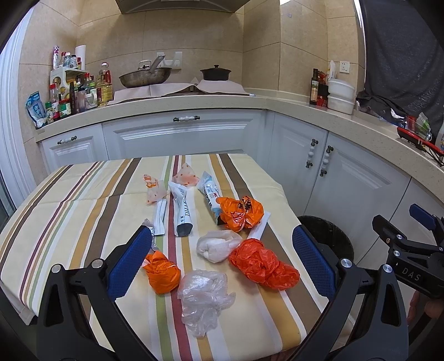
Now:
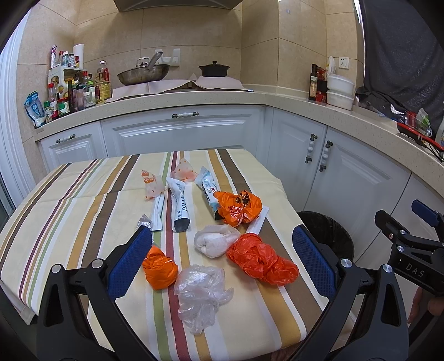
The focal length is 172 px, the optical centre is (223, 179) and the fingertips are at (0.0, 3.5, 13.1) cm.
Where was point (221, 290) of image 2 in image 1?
[223, 294]
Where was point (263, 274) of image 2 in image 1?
[265, 278]
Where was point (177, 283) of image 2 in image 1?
[180, 287]
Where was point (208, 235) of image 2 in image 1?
[211, 240]
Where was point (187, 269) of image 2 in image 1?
[190, 273]
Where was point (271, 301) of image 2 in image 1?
[272, 305]
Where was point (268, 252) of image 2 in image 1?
[270, 258]
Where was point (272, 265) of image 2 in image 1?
[274, 270]
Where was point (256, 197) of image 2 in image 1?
[257, 203]
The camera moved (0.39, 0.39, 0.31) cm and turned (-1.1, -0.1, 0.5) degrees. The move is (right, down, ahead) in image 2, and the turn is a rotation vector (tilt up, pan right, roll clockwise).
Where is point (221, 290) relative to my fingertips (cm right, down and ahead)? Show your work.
In image 1: (223, 294)
Lens distortion: too large to triangulate
Estimated depth ≈ 16.0 cm
Right of the camera ≈ -0.2 cm
Down from the camera ≈ 12.1 cm
Offset = (right, down, depth) - fingertips = (-0.2, 12.1, 16.0) - (0.0, 3.5, 13.1) = (-0.2, 8.6, 2.9) cm
If I closed now, would that point be between the fingertips? no
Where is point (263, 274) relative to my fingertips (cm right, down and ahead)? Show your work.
In image 1: (265, 278)
Lens distortion: too large to triangulate
Estimated depth ≈ 16.0 cm
Right of the camera ≈ 4.3 cm
Down from the camera ≈ 10.1 cm
Offset = (right, down, depth) - fingertips = (4.3, 10.1, 16.0) - (0.0, 3.5, 13.1) = (4.3, 6.6, 2.9) cm
If I closed now, would that point be between the fingertips? no
